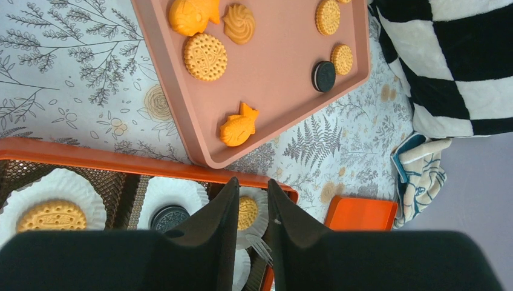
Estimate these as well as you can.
Question: If the gripper had to move its fingertip point to the orange fish-shaped cookie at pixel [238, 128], what x, y, z displacement in mm along the camera axes (x right, y down, z forward) would that be?
Answer: (-21, -42, 156)

